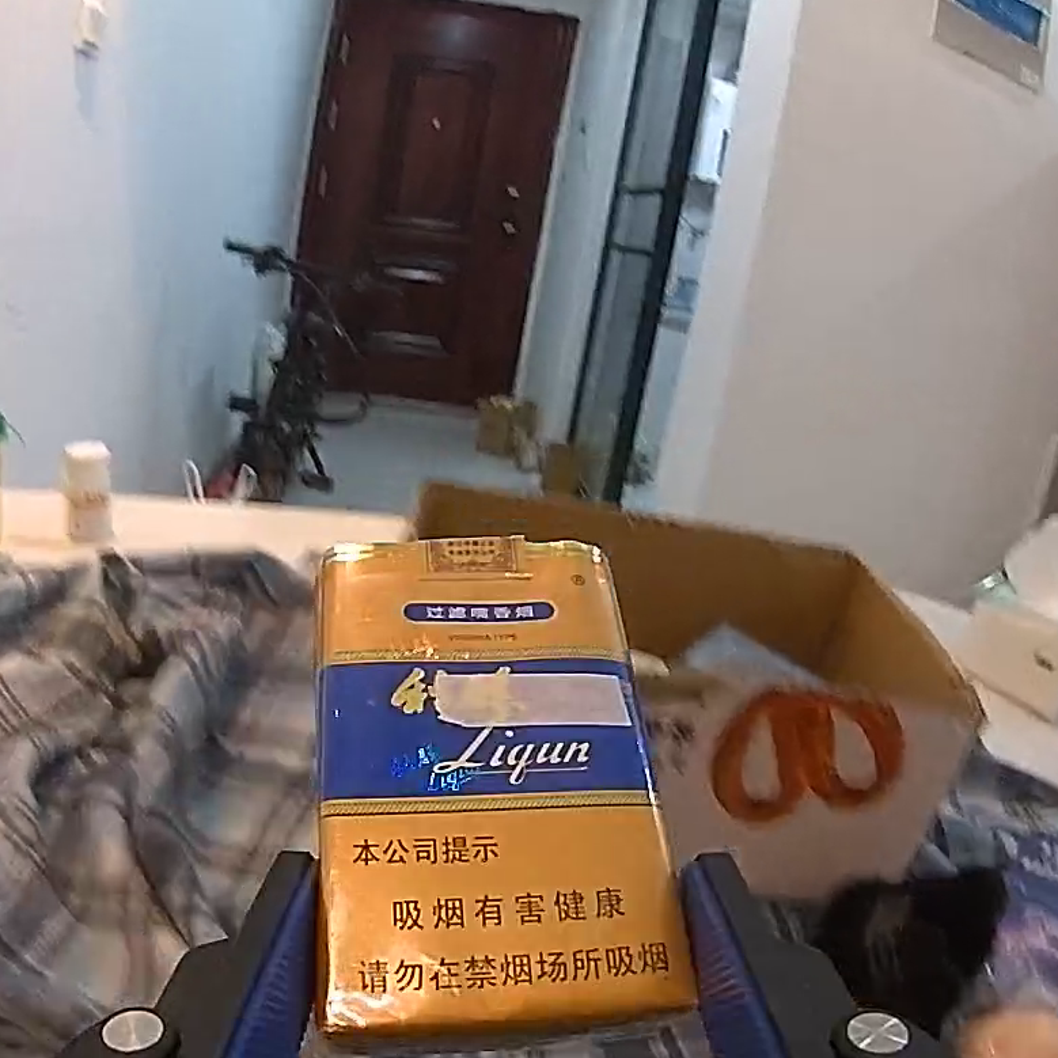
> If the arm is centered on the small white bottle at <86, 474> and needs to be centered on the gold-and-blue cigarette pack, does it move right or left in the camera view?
right
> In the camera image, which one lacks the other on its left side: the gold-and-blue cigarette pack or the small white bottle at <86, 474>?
the small white bottle
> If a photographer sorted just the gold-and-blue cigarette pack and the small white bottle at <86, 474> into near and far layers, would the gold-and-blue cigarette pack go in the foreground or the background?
the foreground
